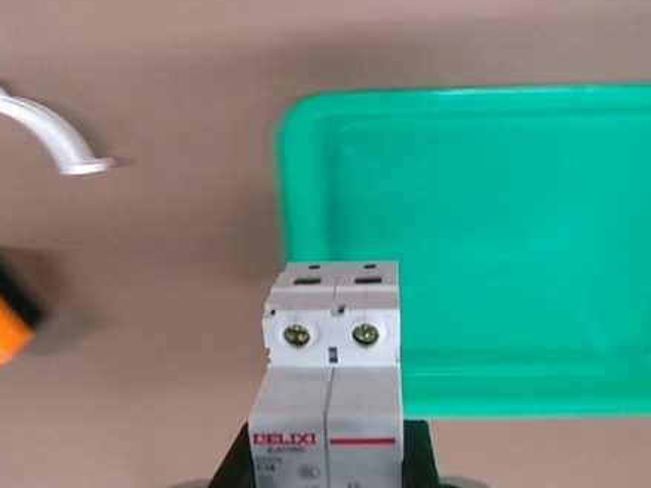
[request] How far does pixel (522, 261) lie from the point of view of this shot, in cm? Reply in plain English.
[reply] I'd estimate 43.6 cm.
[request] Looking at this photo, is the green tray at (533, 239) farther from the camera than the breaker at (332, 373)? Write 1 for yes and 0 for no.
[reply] 1
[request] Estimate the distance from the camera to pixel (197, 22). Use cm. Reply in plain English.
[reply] I'd say 39.2 cm.
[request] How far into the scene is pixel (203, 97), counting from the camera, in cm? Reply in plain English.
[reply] It's about 41.2 cm away.
